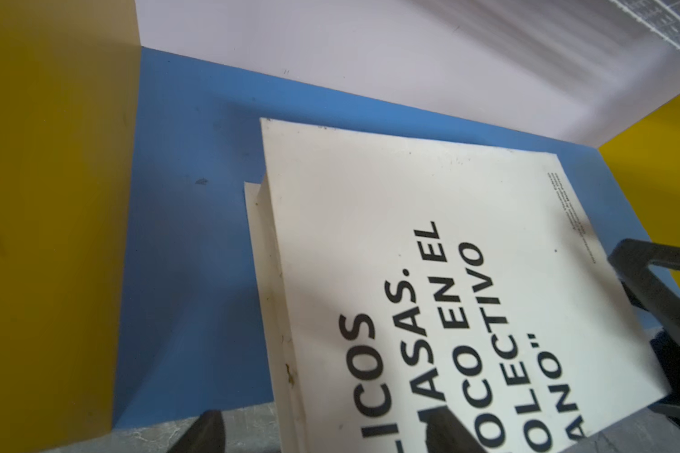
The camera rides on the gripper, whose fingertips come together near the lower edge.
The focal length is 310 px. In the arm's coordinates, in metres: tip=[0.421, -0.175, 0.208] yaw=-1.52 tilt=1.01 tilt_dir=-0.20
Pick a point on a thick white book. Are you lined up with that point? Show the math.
Thick white book: pixel (439, 287)
Spot straight below the gripper: (305, 432)
Gap right in the image ≈ 0.067 m
Gap up in the image ≈ 0.058 m
Image right, in the arm's axes = (cos(yaw), sin(yaw)) = (cos(-1.52), sin(-1.52)) = (0.051, -0.999)
Image up, in the arm's axes = (-sin(yaw), cos(yaw)) = (0.999, 0.051)
Move = gap right × image right + gap up × image up = 0.067 × (0.051, -0.999) + 0.058 × (0.999, 0.051) = (0.061, -0.064) m
Goal = tip + move = (0.421, -0.175) + (0.061, -0.064) = (0.482, -0.239) m
Length of the move = √(0.061² + (-0.064)²) = 0.088 m
Lined up (within 0.02 m)? 0.088 ≥ 0.02, so no
